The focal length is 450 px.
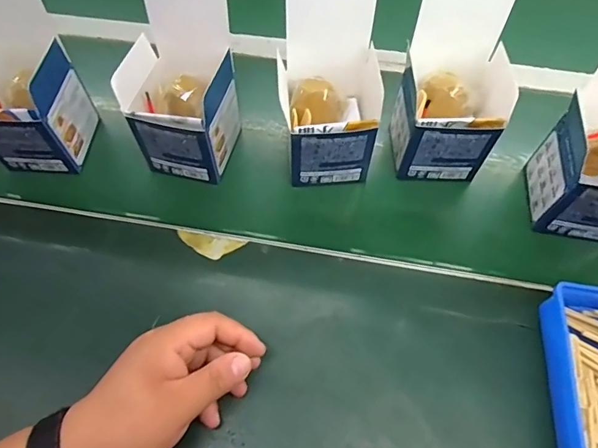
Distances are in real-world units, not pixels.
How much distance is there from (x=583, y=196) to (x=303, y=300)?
0.262 metres

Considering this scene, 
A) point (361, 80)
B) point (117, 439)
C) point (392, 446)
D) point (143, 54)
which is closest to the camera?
point (117, 439)

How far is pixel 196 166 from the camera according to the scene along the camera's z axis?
456mm

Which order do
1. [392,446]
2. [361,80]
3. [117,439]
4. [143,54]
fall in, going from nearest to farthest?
[117,439], [392,446], [143,54], [361,80]

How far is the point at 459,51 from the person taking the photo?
421 millimetres

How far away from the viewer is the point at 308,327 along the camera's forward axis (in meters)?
0.420

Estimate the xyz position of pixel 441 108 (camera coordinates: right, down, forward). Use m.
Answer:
(0.139, -0.115, 0.431)

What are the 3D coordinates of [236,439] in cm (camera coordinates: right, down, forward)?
(-5.0, 16.5, 37.2)

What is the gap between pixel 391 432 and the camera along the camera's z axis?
0.377m

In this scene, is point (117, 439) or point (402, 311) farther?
point (402, 311)

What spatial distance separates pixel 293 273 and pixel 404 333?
113 millimetres

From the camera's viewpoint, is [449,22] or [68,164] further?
[68,164]

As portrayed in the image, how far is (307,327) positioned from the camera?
1.380 feet

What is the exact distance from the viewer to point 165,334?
1.101 feet

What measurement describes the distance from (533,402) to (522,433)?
0.026 m

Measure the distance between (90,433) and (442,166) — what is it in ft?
1.230

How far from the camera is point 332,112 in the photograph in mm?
432

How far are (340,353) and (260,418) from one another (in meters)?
0.084

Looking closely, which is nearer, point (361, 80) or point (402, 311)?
point (402, 311)

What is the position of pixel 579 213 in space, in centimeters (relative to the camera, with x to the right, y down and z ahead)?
(25.2, -1.2, 41.2)

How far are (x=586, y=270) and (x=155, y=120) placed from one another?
18.99 inches

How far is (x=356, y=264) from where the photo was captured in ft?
1.447

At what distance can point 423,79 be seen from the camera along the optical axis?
439 mm
